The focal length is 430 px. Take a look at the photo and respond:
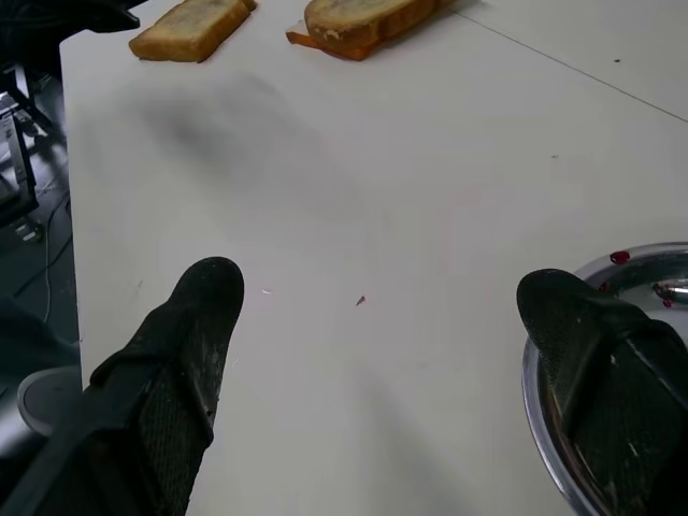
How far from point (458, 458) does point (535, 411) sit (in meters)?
0.040

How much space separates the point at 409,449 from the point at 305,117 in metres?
0.275

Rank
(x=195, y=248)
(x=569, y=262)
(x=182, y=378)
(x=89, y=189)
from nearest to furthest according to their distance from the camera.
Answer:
(x=182, y=378)
(x=569, y=262)
(x=195, y=248)
(x=89, y=189)

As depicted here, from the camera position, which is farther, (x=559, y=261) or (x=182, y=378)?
(x=559, y=261)

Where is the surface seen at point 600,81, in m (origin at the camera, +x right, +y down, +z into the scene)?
(0.187, -0.127, 0.300)

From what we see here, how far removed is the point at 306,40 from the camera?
433 millimetres

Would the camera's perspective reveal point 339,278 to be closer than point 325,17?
Yes

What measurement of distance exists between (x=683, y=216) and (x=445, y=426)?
169 millimetres

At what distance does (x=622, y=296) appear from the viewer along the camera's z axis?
197 mm

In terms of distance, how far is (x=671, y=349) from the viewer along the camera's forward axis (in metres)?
0.064

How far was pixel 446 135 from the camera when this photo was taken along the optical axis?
0.980ft

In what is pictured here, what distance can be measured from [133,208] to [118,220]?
0.016 meters

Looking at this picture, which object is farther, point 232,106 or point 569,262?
point 232,106

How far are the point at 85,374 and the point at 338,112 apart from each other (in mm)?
266

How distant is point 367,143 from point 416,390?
0.189 m

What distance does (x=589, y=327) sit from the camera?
0.074 m

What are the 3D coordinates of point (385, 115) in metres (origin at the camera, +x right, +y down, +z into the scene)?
(0.036, -0.112, 0.333)

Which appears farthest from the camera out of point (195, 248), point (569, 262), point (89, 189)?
point (89, 189)

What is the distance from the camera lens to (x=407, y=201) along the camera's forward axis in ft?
0.887

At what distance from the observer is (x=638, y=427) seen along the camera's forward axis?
0.206 feet

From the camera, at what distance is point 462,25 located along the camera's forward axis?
38.6 centimetres

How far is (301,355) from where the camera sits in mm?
229

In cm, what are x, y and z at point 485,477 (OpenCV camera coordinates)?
(6.0, 9.0, 17.1)
